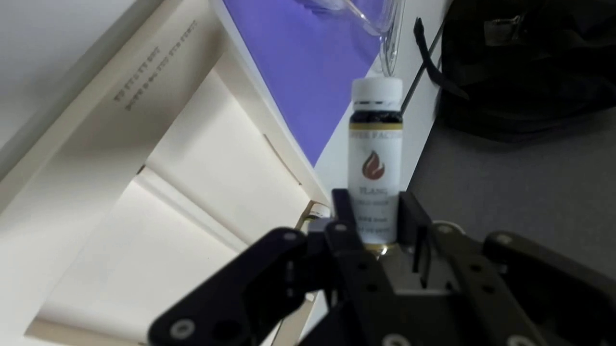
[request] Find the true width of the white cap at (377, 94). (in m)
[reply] 0.014m
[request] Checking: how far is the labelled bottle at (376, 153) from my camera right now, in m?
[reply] 0.154m
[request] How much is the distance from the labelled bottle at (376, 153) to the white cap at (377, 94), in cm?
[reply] 2.5cm
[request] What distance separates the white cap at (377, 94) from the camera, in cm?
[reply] 15.1cm
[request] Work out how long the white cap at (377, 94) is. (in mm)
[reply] 22mm
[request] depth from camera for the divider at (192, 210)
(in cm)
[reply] 24.0cm
